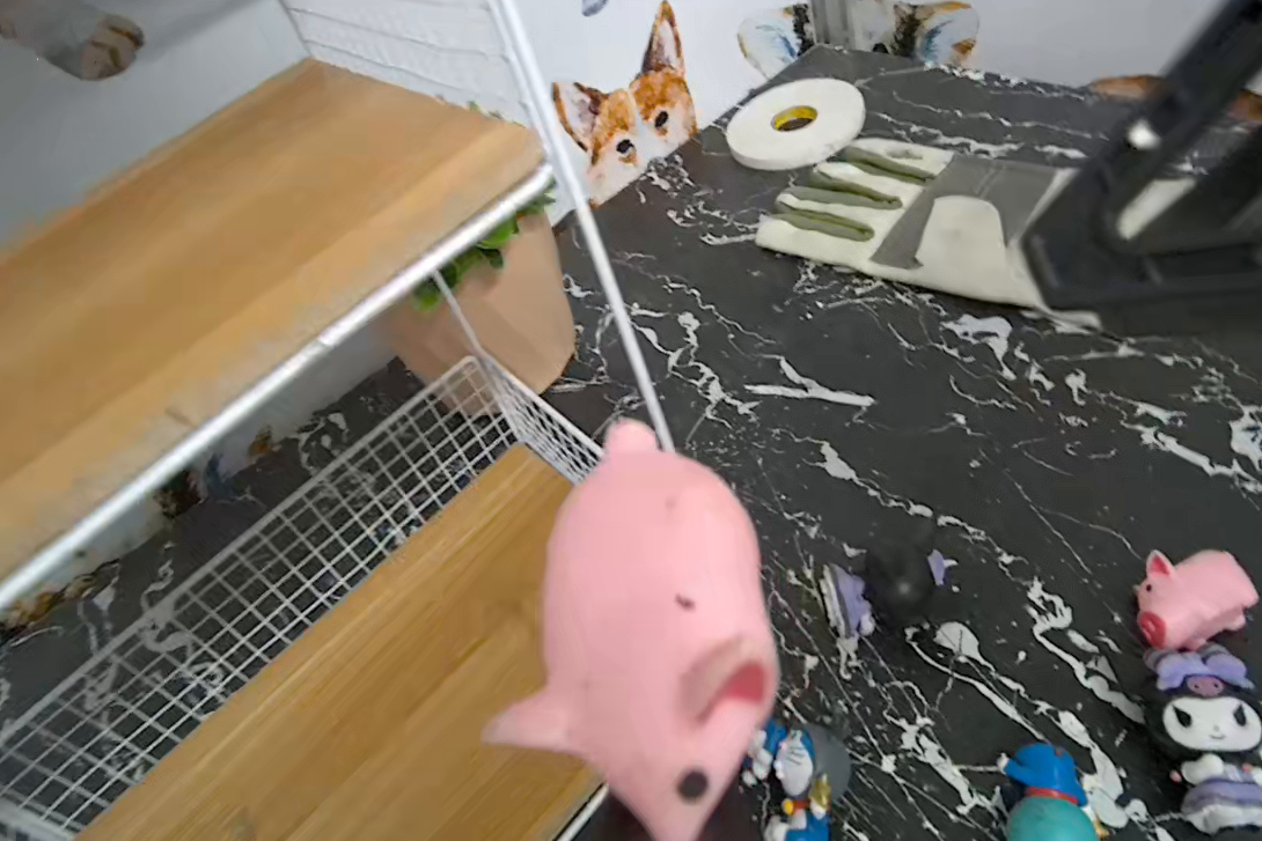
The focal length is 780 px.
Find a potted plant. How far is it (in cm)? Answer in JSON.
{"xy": [520, 337], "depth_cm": 48.0}
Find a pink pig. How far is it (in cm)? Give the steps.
Position in the image: (659, 694)
Edges: (543, 599), (768, 713)
Size in the image = √((768 − 543)² + (713 − 599)²) = 252 px
Actual size ≈ 3.1 cm
Depth = focal length × actual size ÷ size in the image = 780 × 3.1 ÷ 252 = 9.6 cm
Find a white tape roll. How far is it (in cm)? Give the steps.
Position in the image: (798, 120)
Edges: (730, 145), (863, 104)
Size in the image = √((863 − 730)² + (145 − 104)²) = 139 px
Actual size ≈ 11.9 cm
Depth = focal length × actual size ÷ size in the image = 780 × 11.9 ÷ 139 = 66.8 cm
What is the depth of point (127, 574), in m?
0.530
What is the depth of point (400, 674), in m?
0.397
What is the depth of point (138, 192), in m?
0.285
